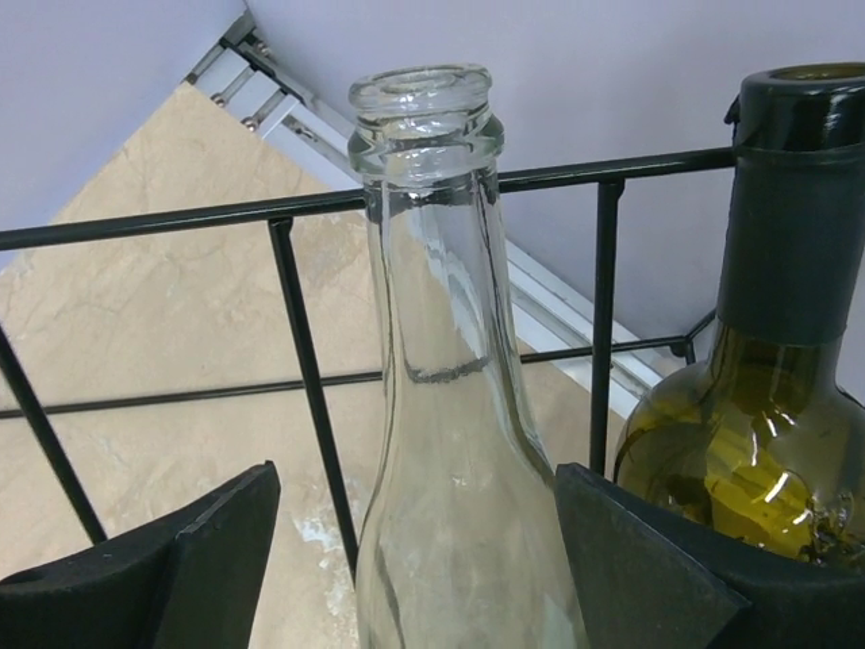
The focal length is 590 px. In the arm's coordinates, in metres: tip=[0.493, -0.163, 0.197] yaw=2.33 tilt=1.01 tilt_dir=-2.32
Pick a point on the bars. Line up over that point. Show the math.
Bars: pixel (296, 311)
Going straight down, the gripper lands at: (416, 476)
Offset right in the image ≈ -0.032 m
Offset up in the image ≈ 0.044 m
Image right, in the arm's axes = (cos(yaw), sin(yaw)) = (cos(2.33), sin(2.33)) = (-0.688, 0.725)
Image up, in the arm's axes = (-sin(yaw), cos(yaw)) = (-0.725, -0.688)
Move = offset right × image right + offset up × image up = -0.032 × (-0.688, 0.725) + 0.044 × (-0.725, -0.688) = (-0.010, -0.053) m
Goal = tip + move = (0.493, -0.163) + (-0.010, -0.053) = (0.483, -0.216) m
Length of the move = √((-0.010)² + (-0.053)²) = 0.054 m
Lined up before the move (within 0.02 m)? 0.054 ≥ 0.02, so no
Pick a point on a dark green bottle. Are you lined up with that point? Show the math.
Dark green bottle: pixel (787, 406)
Going straight down, the gripper lands at: (416, 476)
Offset right in the image ≈ 0.090 m
Offset up in the image ≈ 0.015 m
Image right, in the arm's axes = (cos(yaw), sin(yaw)) = (cos(2.33), sin(2.33)) = (-0.688, 0.725)
Image up, in the arm's axes = (-sin(yaw), cos(yaw)) = (-0.725, -0.688)
Move = offset right × image right + offset up × image up = 0.090 × (-0.688, 0.725) + 0.015 × (-0.725, -0.688) = (-0.073, 0.055) m
Goal = tip + move = (0.493, -0.163) + (-0.073, 0.055) = (0.420, -0.108) m
Length of the move = √((-0.073)² + 0.055²) = 0.091 m
Lined up (within 0.02 m)? 0.091 ≥ 0.02, so no
